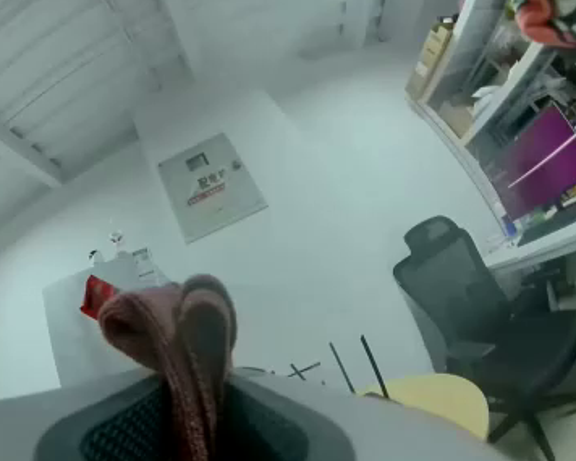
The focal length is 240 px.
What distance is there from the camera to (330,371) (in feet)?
3.47

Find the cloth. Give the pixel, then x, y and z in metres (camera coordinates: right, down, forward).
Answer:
(182, 401), at (-0.035, 0.065, 0.073)

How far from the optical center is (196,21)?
1320 mm

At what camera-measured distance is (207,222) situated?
122.4 centimetres

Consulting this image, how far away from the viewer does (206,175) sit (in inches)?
51.72

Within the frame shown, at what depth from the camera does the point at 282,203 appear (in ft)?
4.25

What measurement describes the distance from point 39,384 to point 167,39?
2720 millimetres

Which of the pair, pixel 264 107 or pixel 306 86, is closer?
pixel 264 107

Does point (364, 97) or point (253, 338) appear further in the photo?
point (364, 97)

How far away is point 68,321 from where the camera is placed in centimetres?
62.8

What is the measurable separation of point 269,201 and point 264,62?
1.48 meters

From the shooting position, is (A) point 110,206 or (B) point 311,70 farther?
(B) point 311,70

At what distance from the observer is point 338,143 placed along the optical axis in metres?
1.71

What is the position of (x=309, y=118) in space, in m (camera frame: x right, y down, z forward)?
(0.188, -0.803, 1.764)

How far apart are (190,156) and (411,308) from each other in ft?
4.75

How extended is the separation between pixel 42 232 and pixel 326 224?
213.2 centimetres

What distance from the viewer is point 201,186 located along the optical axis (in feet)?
4.22

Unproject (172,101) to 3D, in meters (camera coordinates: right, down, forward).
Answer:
(-0.767, -0.960, 1.506)
